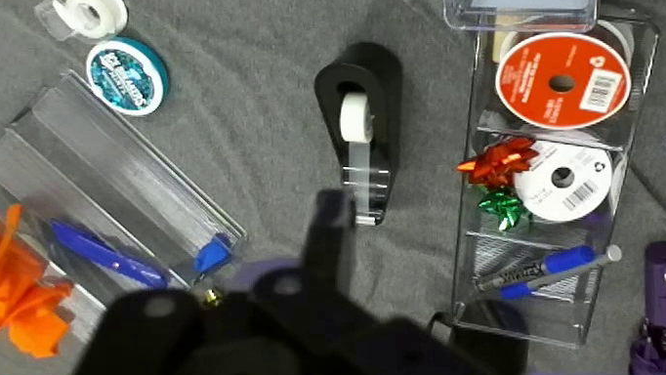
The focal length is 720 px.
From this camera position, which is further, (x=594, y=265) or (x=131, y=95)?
(x=131, y=95)

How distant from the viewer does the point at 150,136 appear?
2.478ft

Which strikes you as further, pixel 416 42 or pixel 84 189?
pixel 84 189

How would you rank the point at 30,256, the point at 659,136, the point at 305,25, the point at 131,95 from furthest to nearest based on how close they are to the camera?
the point at 30,256
the point at 131,95
the point at 305,25
the point at 659,136

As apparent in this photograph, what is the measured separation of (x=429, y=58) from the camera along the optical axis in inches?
23.70

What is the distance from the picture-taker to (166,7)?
655 mm

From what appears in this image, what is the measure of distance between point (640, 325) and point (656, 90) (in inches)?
10.68

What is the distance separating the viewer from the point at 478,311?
2.383 ft

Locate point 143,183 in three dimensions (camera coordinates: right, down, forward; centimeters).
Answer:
(-19.7, -0.6, 78.6)

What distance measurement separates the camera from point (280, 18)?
2.051 feet

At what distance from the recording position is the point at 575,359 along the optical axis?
76.3 centimetres

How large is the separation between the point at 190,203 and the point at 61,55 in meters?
0.194

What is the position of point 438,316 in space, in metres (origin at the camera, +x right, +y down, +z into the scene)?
(0.114, 0.138, 0.766)

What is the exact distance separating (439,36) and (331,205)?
1.536ft

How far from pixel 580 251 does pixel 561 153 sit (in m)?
0.099

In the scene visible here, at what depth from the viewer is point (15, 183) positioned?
806 millimetres

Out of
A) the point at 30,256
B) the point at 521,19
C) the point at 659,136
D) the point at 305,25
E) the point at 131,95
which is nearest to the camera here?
the point at 521,19

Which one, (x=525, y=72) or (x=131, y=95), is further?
(x=131, y=95)

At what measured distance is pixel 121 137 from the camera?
759 mm

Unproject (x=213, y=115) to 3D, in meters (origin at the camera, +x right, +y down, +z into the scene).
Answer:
(-0.115, -0.071, 0.715)

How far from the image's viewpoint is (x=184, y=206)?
0.788 meters

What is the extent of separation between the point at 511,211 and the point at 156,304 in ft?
1.782

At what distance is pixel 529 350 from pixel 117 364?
0.735 m
